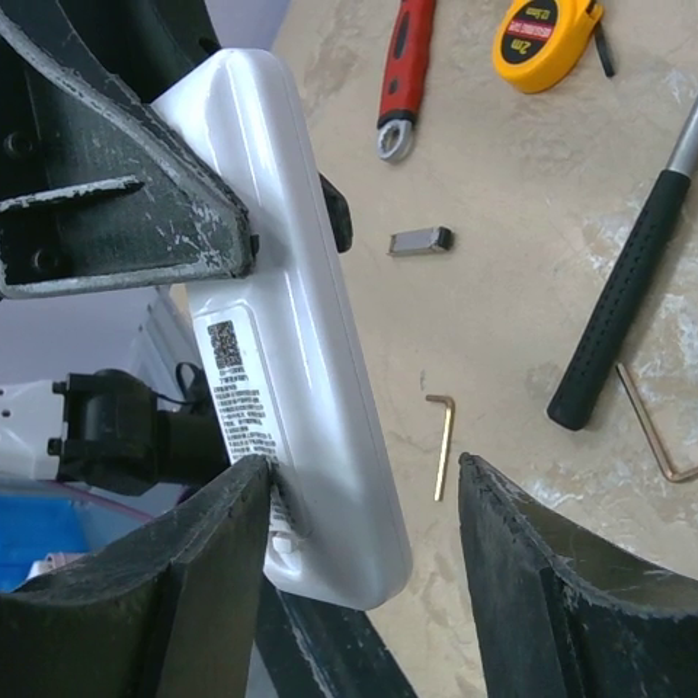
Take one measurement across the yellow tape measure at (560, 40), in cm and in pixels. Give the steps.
Actual size ≈ 6.2 cm
Edge pixels: (492, 52), (601, 33)
Apparent size = sqrt((601 - 492)^2 + (52 - 33)^2) = 111 px
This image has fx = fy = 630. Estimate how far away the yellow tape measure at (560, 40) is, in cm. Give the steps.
Depth = focal length * actual size / apparent size = 630 * 6.2 / 111 = 35.2 cm
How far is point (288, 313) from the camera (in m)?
0.14
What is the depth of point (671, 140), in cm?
30.4
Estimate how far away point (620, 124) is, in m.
0.33
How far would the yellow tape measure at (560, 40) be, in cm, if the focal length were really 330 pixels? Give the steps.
Depth = focal length * actual size / apparent size = 330 * 6.2 / 111 = 18.4 cm
